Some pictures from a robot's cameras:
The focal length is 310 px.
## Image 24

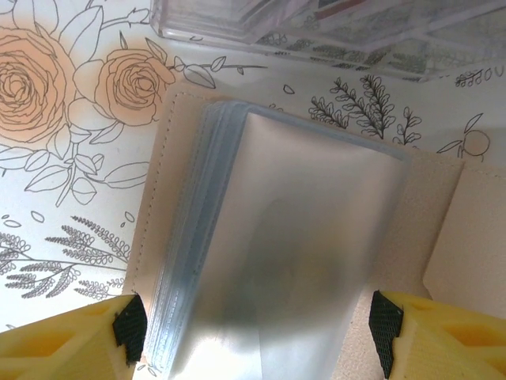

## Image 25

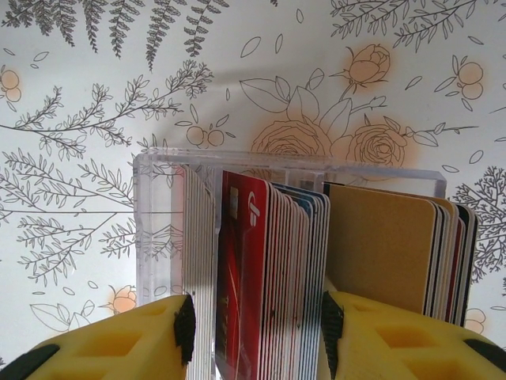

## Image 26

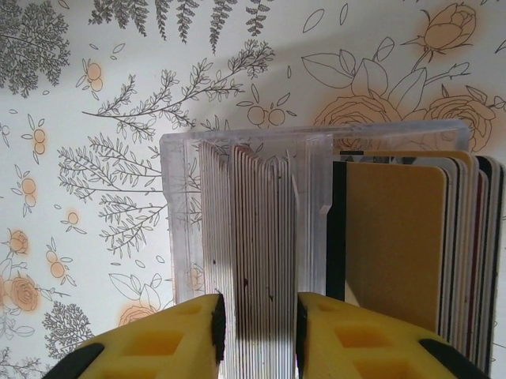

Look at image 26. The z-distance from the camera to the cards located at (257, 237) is 9.5 cm.
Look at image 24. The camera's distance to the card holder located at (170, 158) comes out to 11.0 cm.
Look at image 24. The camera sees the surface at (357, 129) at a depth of 10.8 cm.
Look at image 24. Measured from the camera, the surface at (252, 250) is 9.6 cm away.
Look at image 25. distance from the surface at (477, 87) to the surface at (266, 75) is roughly 9.6 cm
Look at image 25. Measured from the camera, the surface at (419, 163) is 14.5 cm away.
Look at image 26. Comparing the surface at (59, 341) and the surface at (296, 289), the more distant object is the surface at (59, 341).
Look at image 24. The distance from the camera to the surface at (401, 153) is 10.1 cm.
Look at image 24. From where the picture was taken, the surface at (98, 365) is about 6.7 cm away.
